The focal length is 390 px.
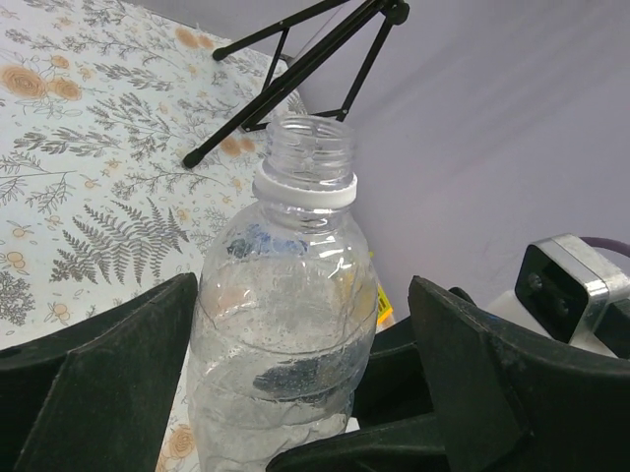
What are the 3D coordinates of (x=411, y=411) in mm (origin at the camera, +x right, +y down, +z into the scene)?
(58, 96, 213)

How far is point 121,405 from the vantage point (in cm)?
9.2

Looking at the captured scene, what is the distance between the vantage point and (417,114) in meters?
0.699

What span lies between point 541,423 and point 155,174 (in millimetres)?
485

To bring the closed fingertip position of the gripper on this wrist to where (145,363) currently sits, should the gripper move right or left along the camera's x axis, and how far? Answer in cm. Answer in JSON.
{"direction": "left", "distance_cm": 4.3}

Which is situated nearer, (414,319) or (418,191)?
(414,319)

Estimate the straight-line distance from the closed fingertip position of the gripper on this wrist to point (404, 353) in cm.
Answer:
8.5

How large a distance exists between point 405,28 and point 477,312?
73.2 centimetres

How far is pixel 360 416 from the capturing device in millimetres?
232

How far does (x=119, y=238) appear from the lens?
1.355ft

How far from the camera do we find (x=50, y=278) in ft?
1.152

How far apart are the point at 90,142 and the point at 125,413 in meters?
0.423

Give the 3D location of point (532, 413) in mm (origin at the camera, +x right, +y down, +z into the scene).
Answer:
(40, 31, 68)

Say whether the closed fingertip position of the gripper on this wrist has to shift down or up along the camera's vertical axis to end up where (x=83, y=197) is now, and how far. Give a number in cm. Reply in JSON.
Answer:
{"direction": "up", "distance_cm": 6.3}

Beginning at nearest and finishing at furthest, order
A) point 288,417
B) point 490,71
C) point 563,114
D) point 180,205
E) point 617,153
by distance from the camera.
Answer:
point 288,417 → point 180,205 → point 617,153 → point 563,114 → point 490,71

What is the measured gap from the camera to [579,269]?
0.578 feet

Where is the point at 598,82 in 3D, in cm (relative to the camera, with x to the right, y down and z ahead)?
(40.7, -22.1, 53.4)

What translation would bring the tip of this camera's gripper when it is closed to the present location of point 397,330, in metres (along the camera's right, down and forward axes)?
(0.051, 0.032, 0.062)

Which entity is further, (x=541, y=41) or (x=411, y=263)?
(x=411, y=263)

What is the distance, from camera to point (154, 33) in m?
0.577

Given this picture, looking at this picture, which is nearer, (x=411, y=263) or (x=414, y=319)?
(x=414, y=319)

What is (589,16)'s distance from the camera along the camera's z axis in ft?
1.754

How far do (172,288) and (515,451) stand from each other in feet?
0.339

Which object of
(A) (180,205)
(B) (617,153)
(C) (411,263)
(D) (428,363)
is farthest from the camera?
(C) (411,263)

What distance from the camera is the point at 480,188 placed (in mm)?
644

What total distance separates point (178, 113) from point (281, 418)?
49.7 cm

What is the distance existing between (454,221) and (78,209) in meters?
0.569
